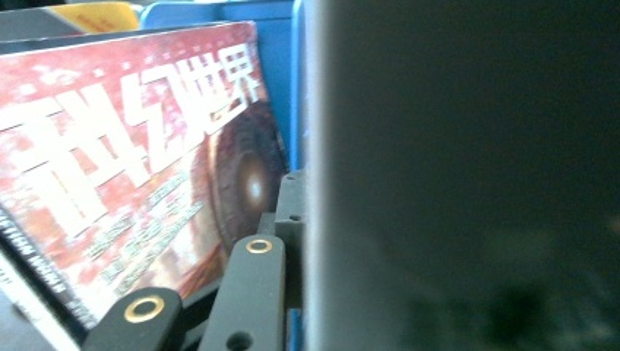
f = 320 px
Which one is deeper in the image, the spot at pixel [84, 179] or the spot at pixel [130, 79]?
the spot at pixel [130, 79]
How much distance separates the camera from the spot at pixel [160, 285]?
12.7 cm
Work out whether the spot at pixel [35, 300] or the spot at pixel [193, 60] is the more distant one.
the spot at pixel [193, 60]
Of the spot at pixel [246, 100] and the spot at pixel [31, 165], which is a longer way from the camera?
the spot at pixel [246, 100]
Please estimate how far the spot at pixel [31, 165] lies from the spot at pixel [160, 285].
6.3 cm
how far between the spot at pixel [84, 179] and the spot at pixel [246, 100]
12.9 cm
